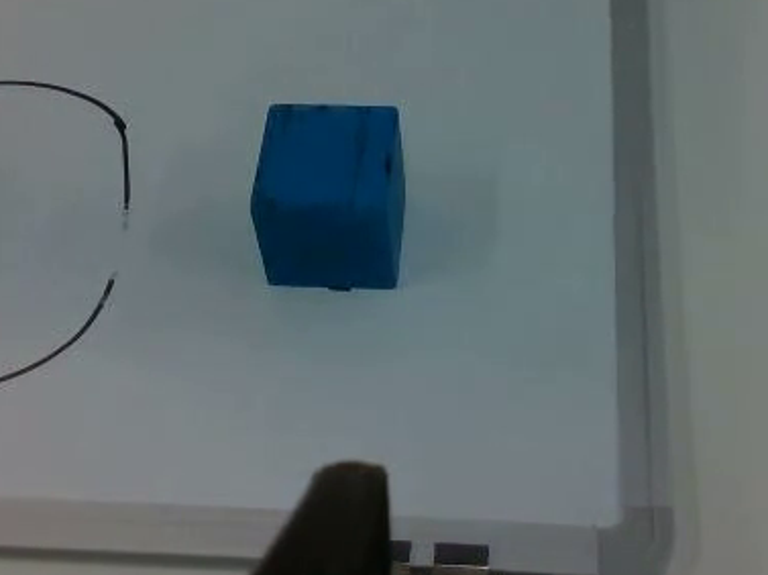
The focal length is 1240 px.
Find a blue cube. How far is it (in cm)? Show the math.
Location: (331, 172)
Opposite edges: (325, 286), (330, 106)
Apparent size = sqrt((330 - 325)**2 + (286 - 106)**2) = 180 px
Actual size ~ 6.7 cm
Distance = focal length * actual size / apparent size = 1240 * 6.7 / 180 = 46.2 cm
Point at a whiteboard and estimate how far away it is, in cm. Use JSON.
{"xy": [37, 315], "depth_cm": 46.8}
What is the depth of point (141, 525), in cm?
41.3
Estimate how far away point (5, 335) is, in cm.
46.3
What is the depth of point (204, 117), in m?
0.53
